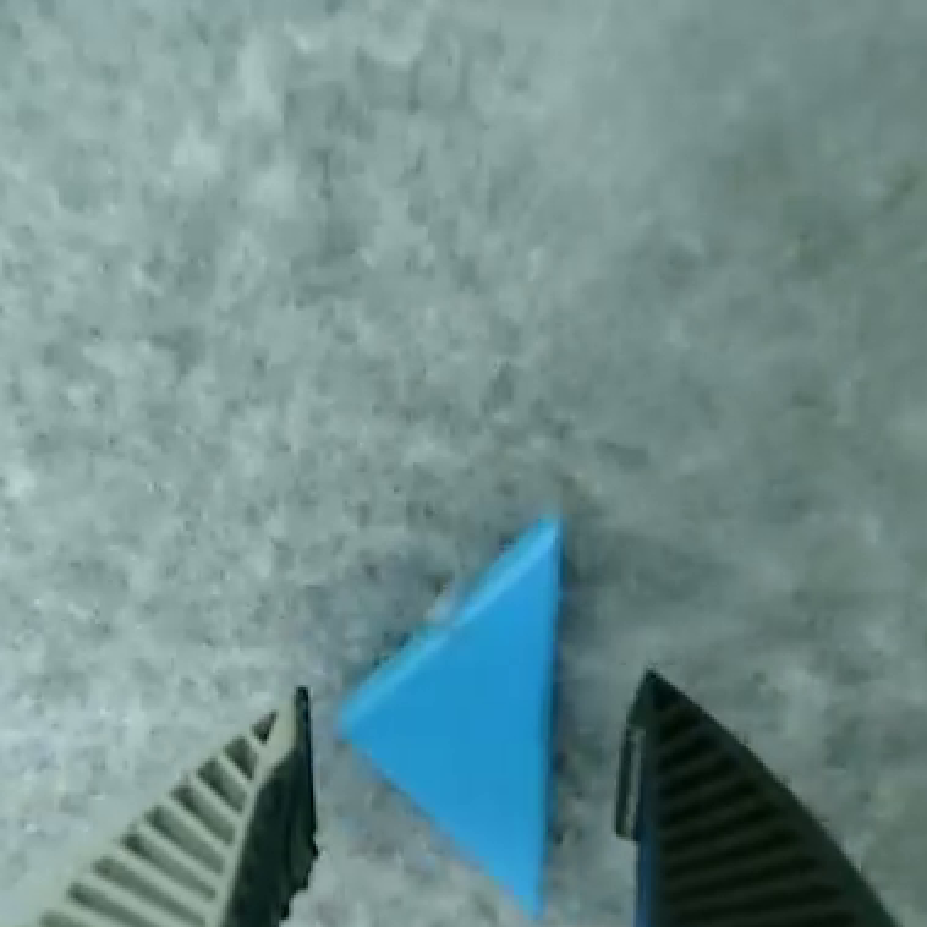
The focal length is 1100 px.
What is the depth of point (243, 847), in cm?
10.0
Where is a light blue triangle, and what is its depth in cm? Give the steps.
Position in the image: (475, 710)
Edges: (347, 704), (554, 714)
Span in pixels = √((554 − 347)² + (714 − 704)²) = 207 px
Real span ≈ 2.4 cm
Distance = focal length × real span / span in pixels = 1100 × 2.4 / 207 = 12.8 cm
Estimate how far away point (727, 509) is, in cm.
13.1
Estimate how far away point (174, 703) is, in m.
0.133
